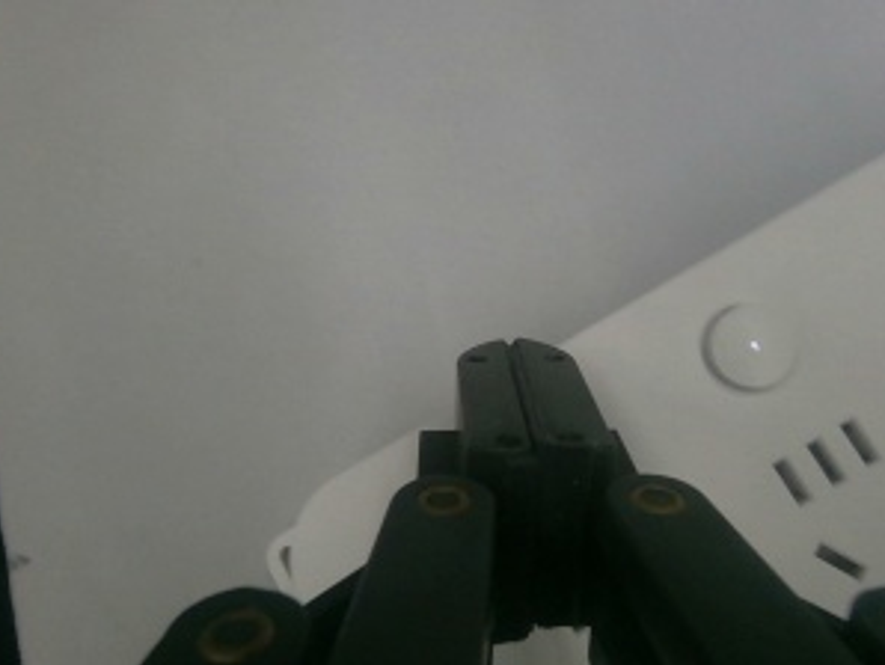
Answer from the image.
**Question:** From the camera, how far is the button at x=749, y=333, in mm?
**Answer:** approximately 109mm

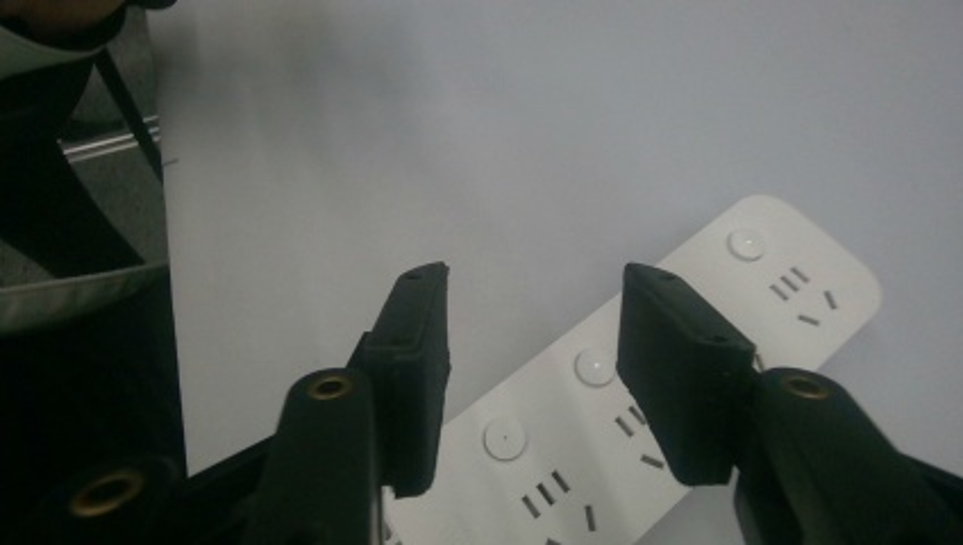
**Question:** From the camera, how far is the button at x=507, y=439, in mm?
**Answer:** approximately 171mm

